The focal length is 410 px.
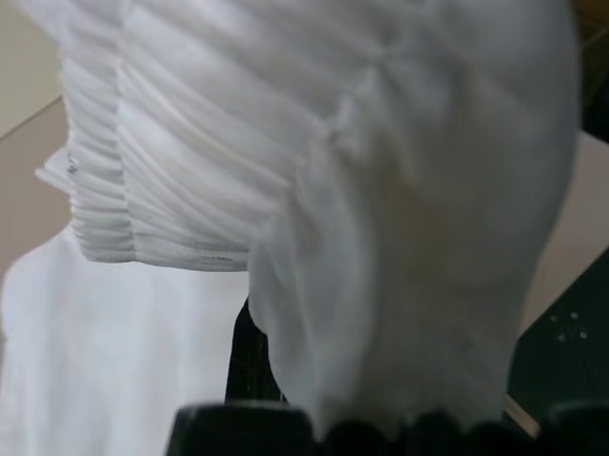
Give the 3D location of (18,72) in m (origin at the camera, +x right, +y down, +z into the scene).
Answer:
(-0.315, -0.171, 0.442)

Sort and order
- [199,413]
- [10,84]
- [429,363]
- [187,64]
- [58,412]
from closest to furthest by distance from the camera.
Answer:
1. [199,413]
2. [429,363]
3. [187,64]
4. [58,412]
5. [10,84]

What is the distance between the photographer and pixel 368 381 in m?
0.075

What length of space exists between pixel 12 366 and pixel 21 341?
3.0cm

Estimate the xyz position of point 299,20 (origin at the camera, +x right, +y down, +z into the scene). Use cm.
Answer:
(-0.1, -6.0, 11.9)

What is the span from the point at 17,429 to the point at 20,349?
5.2 centimetres

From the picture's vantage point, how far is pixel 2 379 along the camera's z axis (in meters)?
0.247

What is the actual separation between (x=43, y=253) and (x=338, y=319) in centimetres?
28.6

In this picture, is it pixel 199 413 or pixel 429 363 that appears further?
pixel 429 363

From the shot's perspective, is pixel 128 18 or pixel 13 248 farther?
pixel 13 248

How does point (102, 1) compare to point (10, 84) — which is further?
point (10, 84)

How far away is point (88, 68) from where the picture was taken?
0.363 feet

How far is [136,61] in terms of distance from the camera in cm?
10.8

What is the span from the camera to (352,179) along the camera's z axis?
0.347 ft

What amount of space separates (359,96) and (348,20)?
0.028 m

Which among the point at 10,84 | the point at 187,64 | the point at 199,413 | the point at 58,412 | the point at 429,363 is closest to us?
the point at 199,413

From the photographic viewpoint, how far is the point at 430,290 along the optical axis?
3.75 inches

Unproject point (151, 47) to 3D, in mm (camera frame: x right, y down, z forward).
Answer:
(-40, -47, 107)

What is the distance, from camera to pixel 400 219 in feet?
0.342

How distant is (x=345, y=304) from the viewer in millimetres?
84

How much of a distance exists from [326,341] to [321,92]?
0.234 feet

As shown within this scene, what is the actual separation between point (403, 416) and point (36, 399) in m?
0.277

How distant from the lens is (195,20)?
0.105 metres
